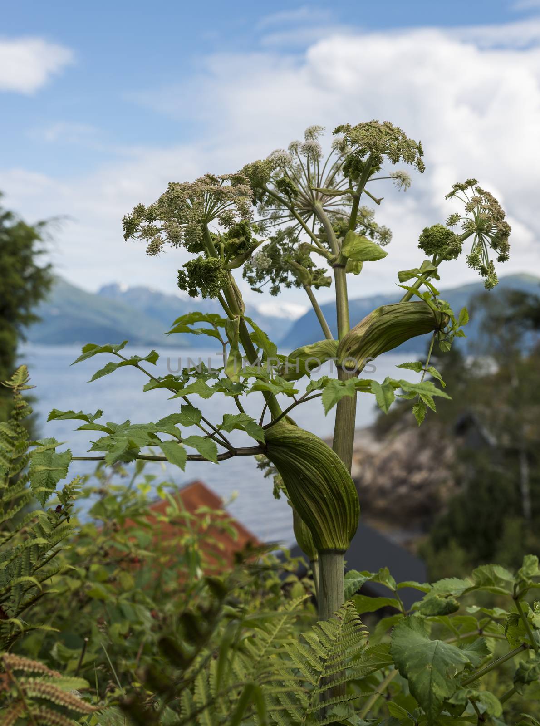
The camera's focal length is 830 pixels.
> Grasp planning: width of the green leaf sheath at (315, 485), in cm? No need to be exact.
approx. 7 centimeters
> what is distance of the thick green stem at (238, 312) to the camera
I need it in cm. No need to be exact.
approx. 98 centimeters
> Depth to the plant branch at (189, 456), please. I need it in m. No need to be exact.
approx. 0.92 meters
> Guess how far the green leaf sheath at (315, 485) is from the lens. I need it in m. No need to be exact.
approx. 0.94 meters
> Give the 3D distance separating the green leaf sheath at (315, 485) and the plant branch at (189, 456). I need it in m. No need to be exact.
approx. 0.15 meters
